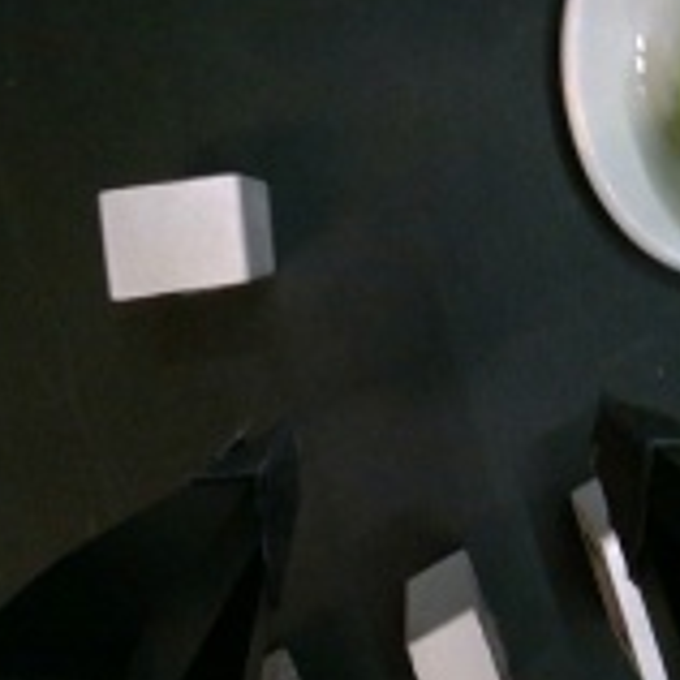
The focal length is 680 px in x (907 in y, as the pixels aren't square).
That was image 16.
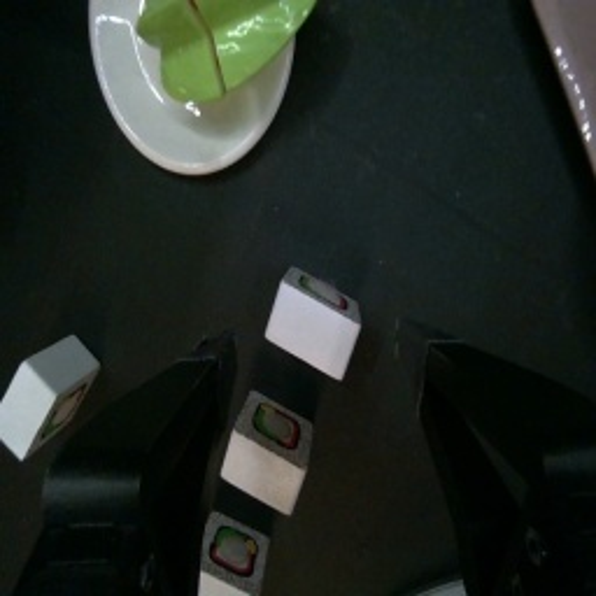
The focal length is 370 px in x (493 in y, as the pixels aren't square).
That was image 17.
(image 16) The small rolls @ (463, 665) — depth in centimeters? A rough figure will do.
approximately 18 cm

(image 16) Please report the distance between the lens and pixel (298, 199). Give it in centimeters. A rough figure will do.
approximately 21 cm

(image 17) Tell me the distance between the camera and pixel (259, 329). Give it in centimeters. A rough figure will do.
approximately 19 cm

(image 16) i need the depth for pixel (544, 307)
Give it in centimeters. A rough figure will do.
approximately 20 cm

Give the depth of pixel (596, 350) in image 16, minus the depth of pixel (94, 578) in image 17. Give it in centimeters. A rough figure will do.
14 cm

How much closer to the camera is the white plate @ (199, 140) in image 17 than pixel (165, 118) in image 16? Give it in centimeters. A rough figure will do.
4 cm

